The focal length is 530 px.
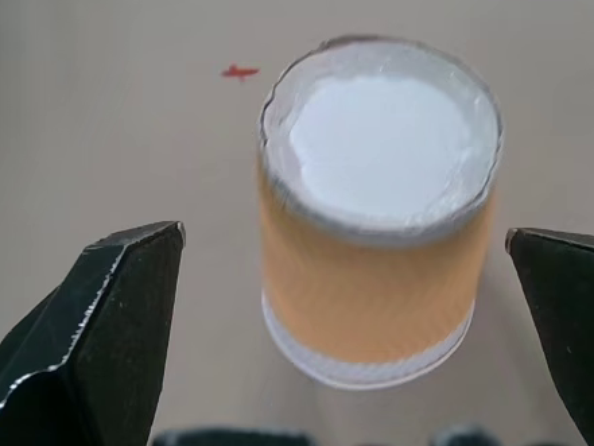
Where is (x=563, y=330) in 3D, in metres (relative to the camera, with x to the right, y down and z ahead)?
(0.043, 0.018, 0.085)

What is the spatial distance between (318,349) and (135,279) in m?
0.081

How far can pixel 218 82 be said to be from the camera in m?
0.236

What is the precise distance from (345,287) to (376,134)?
3.5 centimetres

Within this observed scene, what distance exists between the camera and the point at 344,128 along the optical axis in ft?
0.376

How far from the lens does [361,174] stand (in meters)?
0.108

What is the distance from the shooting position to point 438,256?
0.114 m

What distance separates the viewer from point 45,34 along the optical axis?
0.264 metres

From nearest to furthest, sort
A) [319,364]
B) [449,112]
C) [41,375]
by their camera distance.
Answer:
[41,375]
[449,112]
[319,364]

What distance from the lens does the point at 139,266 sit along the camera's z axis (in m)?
0.078

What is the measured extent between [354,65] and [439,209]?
0.139 ft

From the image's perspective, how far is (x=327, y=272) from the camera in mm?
118

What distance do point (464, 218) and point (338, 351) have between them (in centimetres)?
5.5

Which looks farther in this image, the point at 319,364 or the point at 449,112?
the point at 319,364

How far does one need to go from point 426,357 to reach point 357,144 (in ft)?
0.226

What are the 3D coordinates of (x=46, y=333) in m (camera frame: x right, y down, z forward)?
(-0.029, 0.013, 0.062)

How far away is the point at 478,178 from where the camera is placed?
0.107 m

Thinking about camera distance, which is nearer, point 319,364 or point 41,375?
point 41,375

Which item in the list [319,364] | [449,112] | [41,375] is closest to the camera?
[41,375]

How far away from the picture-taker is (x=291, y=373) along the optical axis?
0.524 ft

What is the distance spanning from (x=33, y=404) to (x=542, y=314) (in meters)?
0.079

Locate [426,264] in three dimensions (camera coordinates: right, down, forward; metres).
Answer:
(0.028, 0.009, 0.115)
